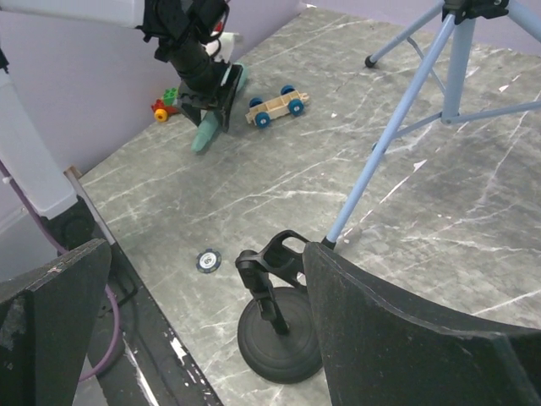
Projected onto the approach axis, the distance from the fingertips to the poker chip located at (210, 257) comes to 211 millimetres.
